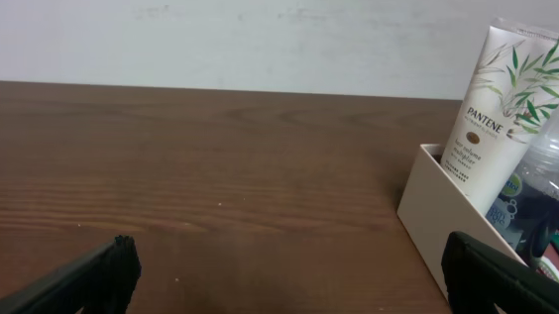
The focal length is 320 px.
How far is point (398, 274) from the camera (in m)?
0.287
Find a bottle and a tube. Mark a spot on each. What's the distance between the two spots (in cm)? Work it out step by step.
Bottle: at (543, 191), depth ≈ 26.0 cm
Tube: at (532, 62), depth ≈ 22.1 cm
Offset in the image plane ≈ 10.4 cm
Depth offset = 26.0 − 22.1 = 3.9 cm
Total distance = √(offset in the image plane² + depth offset²) = √(10.4² + 3.9²) = 11.1 cm
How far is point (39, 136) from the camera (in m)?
0.432
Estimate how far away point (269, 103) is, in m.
0.574
